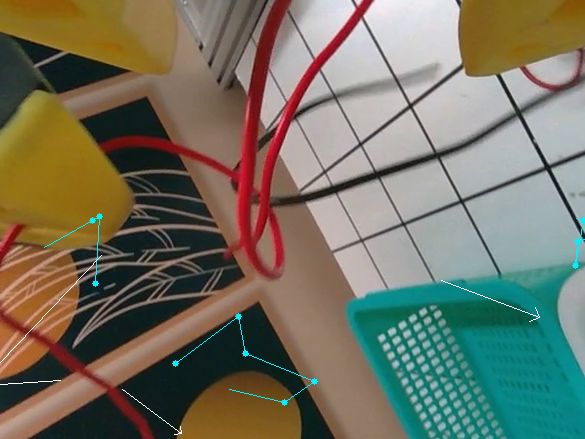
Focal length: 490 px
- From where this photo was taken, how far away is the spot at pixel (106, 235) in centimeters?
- 14.5 centimeters
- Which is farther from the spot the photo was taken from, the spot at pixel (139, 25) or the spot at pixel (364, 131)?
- the spot at pixel (364, 131)
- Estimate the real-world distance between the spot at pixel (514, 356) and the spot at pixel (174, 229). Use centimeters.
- 48.1 centimeters
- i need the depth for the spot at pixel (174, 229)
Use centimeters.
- 71.8 centimeters
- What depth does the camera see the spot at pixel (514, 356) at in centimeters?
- 46.1 centimeters
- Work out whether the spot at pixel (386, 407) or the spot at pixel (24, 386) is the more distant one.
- the spot at pixel (386, 407)
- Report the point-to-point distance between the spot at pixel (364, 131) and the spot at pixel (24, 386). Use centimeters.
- 51.5 centimeters
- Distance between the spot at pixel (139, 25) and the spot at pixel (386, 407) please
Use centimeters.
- 78.2 centimeters
